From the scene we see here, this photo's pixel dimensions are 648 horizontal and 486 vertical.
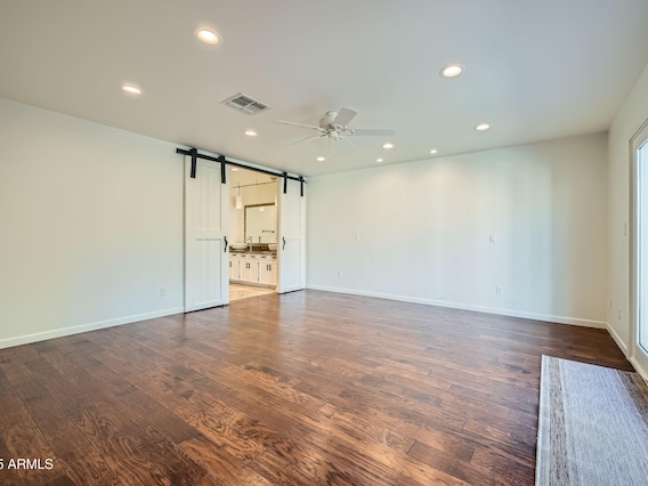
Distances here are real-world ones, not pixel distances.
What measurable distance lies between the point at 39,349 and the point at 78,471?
8.00ft

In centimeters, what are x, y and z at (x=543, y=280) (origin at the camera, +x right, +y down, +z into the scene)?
(326, 55, 417)

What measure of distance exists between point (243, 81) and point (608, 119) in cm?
417

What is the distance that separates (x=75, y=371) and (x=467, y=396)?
334cm

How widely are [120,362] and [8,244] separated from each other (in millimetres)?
1854

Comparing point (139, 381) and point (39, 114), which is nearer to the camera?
point (139, 381)

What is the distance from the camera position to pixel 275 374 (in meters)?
2.60

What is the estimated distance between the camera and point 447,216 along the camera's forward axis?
5.00 metres

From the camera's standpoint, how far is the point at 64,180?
365 centimetres

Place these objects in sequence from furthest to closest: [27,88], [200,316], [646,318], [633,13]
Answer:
1. [200,316]
2. [27,88]
3. [646,318]
4. [633,13]

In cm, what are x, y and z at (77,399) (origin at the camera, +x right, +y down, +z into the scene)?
(-181, 116, 225)

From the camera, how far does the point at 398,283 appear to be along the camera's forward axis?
563 centimetres

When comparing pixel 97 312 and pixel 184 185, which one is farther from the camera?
pixel 184 185

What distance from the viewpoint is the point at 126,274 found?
4.19 m

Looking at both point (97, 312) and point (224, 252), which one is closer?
point (97, 312)

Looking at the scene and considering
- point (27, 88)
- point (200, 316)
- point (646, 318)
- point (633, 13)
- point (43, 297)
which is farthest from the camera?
point (200, 316)

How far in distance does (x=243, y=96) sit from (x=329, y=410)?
115 inches

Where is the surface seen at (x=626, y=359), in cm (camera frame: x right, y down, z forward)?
(301, 116, 275)

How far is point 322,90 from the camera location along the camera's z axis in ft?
9.16

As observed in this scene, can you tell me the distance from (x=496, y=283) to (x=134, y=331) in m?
5.27

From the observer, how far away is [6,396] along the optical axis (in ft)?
7.58

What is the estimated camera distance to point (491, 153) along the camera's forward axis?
4562 mm

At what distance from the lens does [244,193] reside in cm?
870
